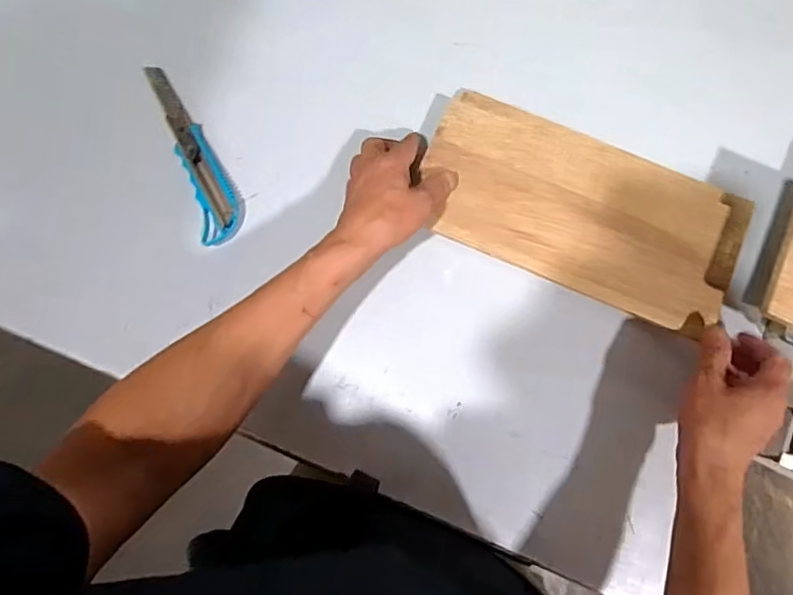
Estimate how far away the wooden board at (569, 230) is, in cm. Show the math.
Edge pixels: (426, 155), (732, 277)
True size parallel to the image plane ≈ 31.2 cm
Size in the image = √((732 − 426)² + (277 − 155)²) = 329 px
Focal length ≈ 580 px
Distance from the camera = focal length × true size / size in the image = 580 × 31.2 / 329 = 55.0 cm
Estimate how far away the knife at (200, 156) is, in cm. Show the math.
Edge pixels: (158, 67), (219, 245)
True size parallel to the image plane ≈ 19.2 cm
Size in the image = √((219 − 158)² + (245 − 67)²) = 188 px
Distance from the camera = focal length × true size / size in the image = 580 × 19.2 / 188 = 59.2 cm
